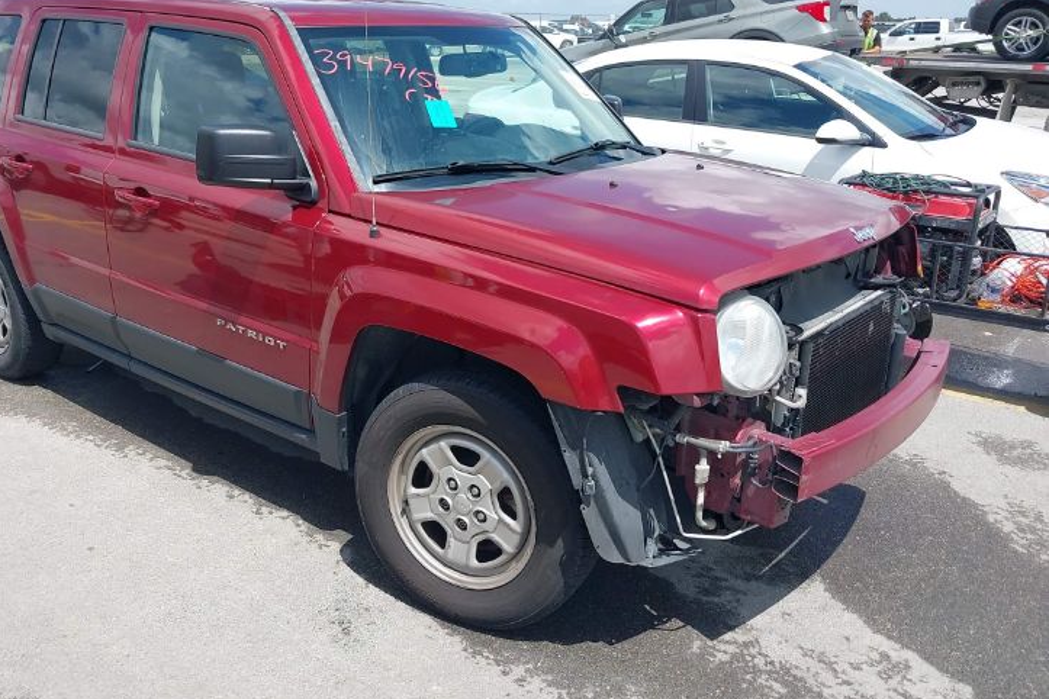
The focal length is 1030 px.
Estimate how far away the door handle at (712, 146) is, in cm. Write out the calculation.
Edge pixels: (695, 146), (733, 150)
Real size ~ 28.0 cm
Size in the image = sqrt((733 - 695)**2 + (150 - 146)**2) = 38 px
Distance = focal length * real size / size in the image = 1030 * 28.0 / 38 = 758.9 cm
